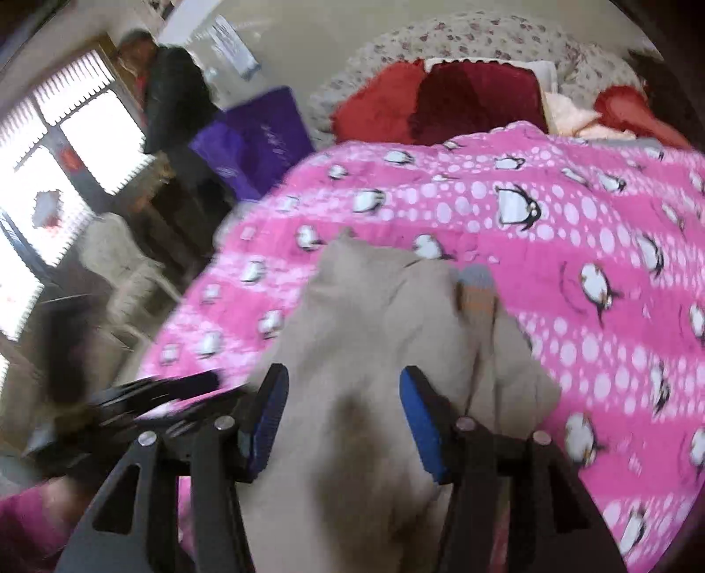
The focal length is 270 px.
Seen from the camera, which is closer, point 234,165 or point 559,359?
point 559,359

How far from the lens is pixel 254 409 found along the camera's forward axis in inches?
3.31

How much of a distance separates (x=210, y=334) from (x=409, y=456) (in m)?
0.352

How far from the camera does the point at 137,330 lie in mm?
1539

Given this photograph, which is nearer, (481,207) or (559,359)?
(559,359)

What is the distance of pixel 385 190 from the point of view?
31.9cm

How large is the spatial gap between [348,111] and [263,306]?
727mm

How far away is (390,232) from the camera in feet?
1.007

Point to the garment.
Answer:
[365,334]

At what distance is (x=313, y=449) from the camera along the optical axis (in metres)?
0.138

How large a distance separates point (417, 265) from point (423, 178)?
0.234 metres

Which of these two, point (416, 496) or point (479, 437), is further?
point (416, 496)

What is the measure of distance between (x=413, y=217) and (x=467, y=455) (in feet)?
0.898

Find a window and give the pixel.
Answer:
(57,176)

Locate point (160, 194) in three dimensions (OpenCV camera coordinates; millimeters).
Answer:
(-1117, -660, 1307)

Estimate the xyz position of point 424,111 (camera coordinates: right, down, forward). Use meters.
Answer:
(0.235, -0.531, 0.593)

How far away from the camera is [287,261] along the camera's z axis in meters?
0.392

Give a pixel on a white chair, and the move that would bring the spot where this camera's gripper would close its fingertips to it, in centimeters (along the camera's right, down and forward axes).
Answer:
[123,264], offset (-170.2, -32.7, 147.5)

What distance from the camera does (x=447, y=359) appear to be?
133mm

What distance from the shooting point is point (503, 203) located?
8.95 inches
